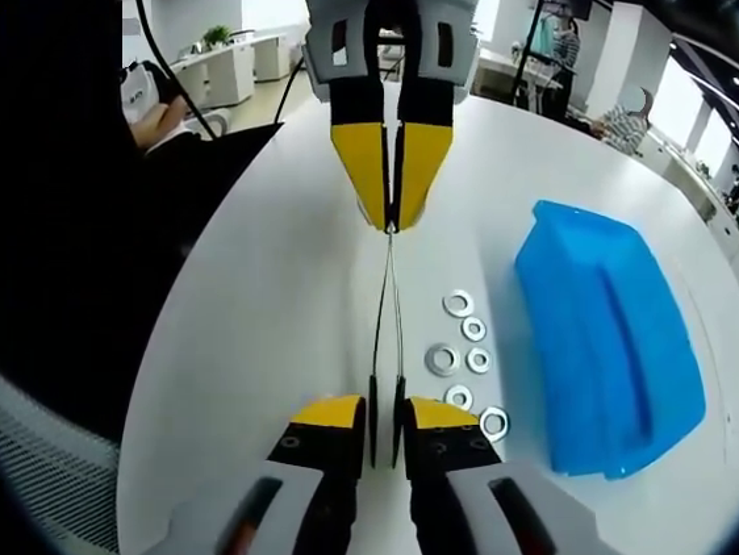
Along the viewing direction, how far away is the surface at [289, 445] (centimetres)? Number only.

6.6

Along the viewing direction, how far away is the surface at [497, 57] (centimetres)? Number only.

162.2

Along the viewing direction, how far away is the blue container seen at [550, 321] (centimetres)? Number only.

13.3

